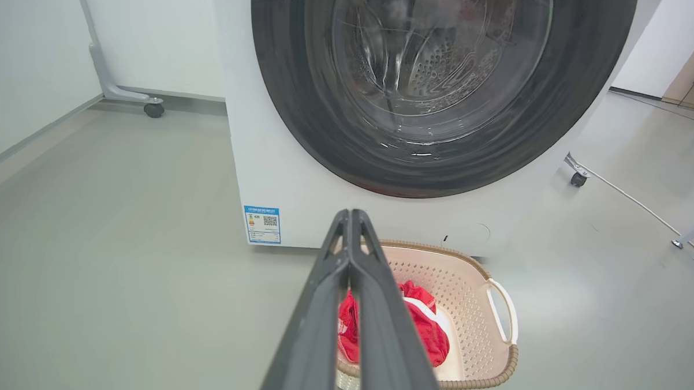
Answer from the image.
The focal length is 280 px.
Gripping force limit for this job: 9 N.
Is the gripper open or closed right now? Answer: The gripper looks closed, with its fingertips together.
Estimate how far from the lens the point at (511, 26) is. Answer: 15.9in
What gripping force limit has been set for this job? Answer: 9 N
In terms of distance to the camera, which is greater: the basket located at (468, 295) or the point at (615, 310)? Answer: the point at (615, 310)
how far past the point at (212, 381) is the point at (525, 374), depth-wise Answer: 3.1in
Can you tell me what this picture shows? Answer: A gripper points toward a beige basket holding red and white fabric, on a pale floor in front of a white front-loading washing machine with a dark round door.
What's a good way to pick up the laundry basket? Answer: Lift it by its handles.
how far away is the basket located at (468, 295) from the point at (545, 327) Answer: 10.1in
